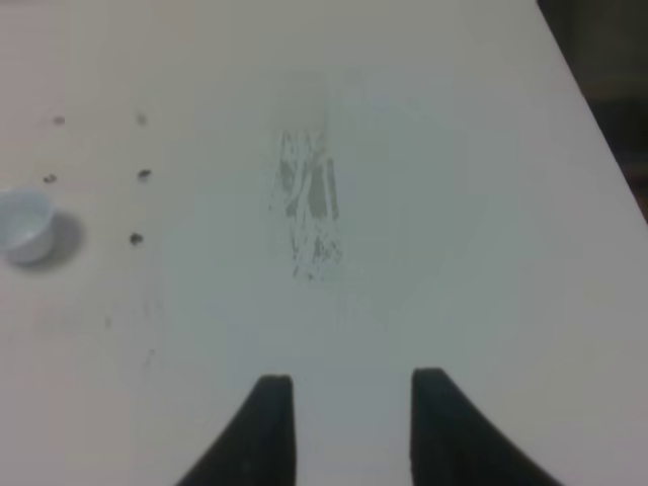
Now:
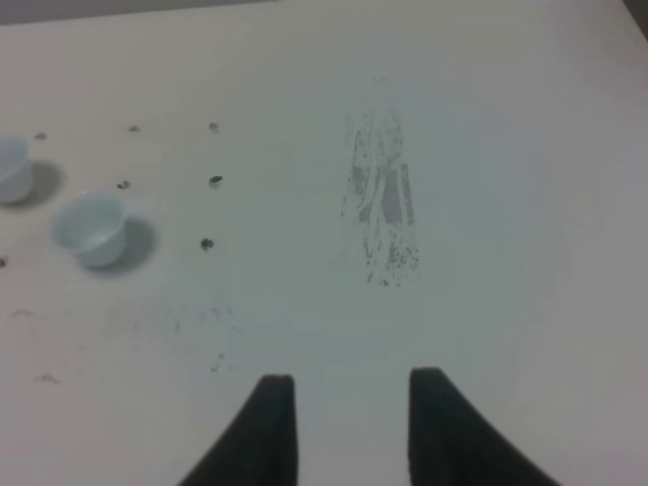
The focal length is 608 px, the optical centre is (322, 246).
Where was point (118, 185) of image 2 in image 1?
[45, 179]
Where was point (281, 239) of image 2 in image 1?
[211, 233]
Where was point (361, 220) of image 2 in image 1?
[288, 215]
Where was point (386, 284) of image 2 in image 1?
[311, 277]
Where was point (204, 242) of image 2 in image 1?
[133, 237]
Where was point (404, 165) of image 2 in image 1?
[330, 160]
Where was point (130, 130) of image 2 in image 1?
[55, 121]
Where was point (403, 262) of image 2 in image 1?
[328, 256]
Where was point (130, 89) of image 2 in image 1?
[53, 79]
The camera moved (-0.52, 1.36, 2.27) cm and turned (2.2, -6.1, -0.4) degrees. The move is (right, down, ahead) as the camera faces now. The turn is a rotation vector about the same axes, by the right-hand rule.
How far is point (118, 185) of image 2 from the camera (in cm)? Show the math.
In image 1: (45, 179)
Lens distortion: small
With the camera's turn undone = (45, 179) rotated by (-2.2, 6.1, 0.4) degrees = (121, 203)
Shift in y = 203 − 185 = 18 px
Pixels from centre = 203 − 246 = -43 px
Depth = (focal length × move down − pixels from centre × move ahead) ÷ shift = (608 × 1.36 − (-43) × 2.27) ÷ 18 = (826.88 − (-97.61)) ÷ 18 = 924.49 ÷ 18 = 51.4 cm
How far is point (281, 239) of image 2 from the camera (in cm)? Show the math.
In image 1: (211, 233)
Lens distortion: small
With the camera's turn undone = (211, 233) rotated by (-2.2, 6.1, 0.4) degrees = (277, 256)
Shift in y = 256 − 239 = 17 px
Pixels from centre = 256 − 246 = 10 px
Depth = (focal length × move down − pixels from centre × move ahead) ÷ shift = (608 × 1.36 − 10 × 2.27) ÷ 17 = (826.88 − 22.7) ÷ 17 = 804.18 ÷ 17 = 47.3 cm
